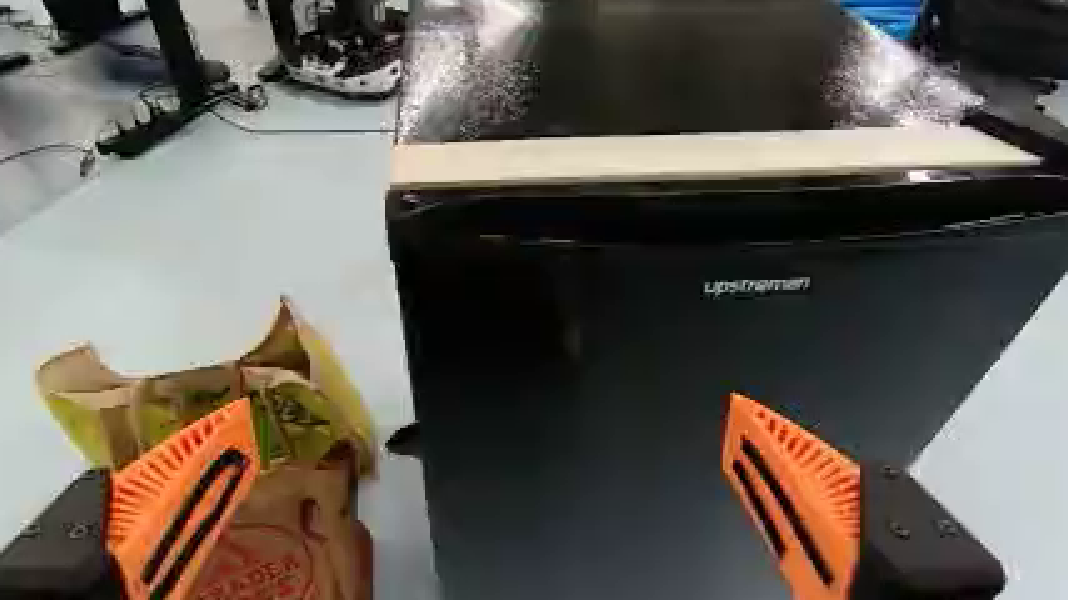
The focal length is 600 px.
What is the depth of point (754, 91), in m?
0.466
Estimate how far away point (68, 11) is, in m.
2.784
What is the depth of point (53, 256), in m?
1.567
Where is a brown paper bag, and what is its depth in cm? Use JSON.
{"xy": [278, 598], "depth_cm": 77.9}
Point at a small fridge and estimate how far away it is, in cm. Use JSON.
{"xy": [669, 203], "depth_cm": 36.0}
